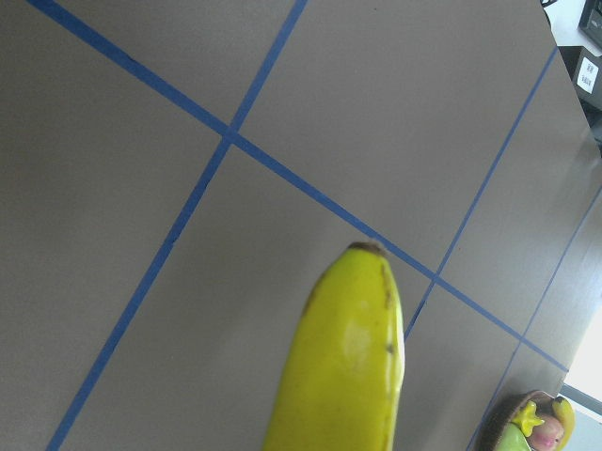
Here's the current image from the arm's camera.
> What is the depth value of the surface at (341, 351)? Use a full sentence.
From the lens, the surface at (341, 351) is about 0.123 meters away.
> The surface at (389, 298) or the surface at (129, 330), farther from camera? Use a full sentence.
Of the surface at (389, 298) and the surface at (129, 330), the one sitting further away is the surface at (129, 330).
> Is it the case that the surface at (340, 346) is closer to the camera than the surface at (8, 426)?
yes
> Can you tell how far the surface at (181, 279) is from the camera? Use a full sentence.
The camera is separated from the surface at (181, 279) by 0.382 meters.
